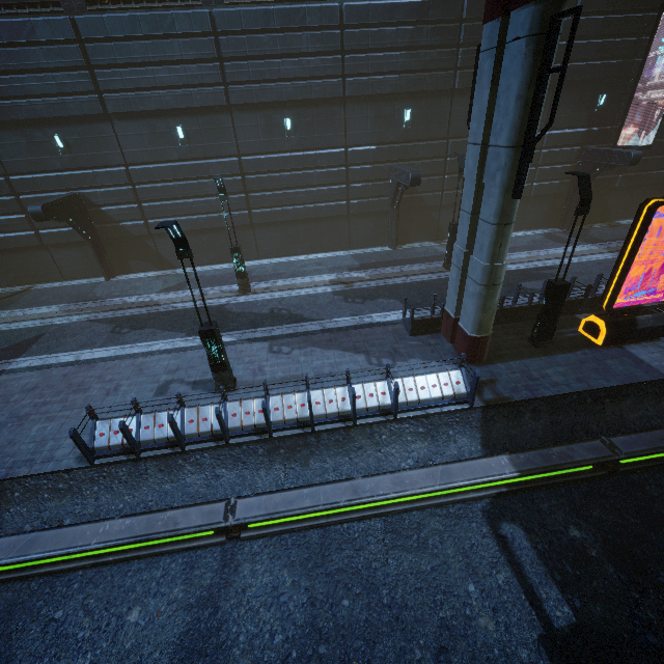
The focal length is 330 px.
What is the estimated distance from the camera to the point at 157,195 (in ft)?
61.3

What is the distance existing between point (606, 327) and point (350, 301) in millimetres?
9762

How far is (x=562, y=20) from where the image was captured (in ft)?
22.2

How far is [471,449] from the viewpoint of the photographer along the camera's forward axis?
961 centimetres

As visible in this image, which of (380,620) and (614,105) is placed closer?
(380,620)

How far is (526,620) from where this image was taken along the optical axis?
21.4 ft

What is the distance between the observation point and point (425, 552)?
301 inches

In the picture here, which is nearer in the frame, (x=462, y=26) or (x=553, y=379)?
(x=553, y=379)

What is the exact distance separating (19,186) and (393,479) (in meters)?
23.3

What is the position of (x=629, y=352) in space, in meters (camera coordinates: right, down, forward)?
(10.28, 0.70, 11.48)

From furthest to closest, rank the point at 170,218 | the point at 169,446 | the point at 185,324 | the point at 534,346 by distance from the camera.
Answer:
the point at 170,218 > the point at 185,324 > the point at 534,346 > the point at 169,446

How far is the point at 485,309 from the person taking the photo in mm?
10211

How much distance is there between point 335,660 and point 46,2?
25.8 m

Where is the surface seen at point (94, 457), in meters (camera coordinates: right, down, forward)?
(-6.43, 3.39, 9.01)

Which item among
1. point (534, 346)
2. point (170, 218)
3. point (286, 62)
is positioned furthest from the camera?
point (170, 218)

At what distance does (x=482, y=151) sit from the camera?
29.5 ft

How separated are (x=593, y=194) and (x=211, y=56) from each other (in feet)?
80.9

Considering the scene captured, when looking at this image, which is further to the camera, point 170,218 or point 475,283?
point 170,218

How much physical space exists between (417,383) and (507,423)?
295 centimetres

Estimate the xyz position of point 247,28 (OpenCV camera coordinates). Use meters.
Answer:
(-3.96, -14.20, 15.54)

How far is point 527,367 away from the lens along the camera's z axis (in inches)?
438

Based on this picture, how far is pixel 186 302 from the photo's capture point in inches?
671

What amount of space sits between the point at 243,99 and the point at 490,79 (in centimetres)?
1337
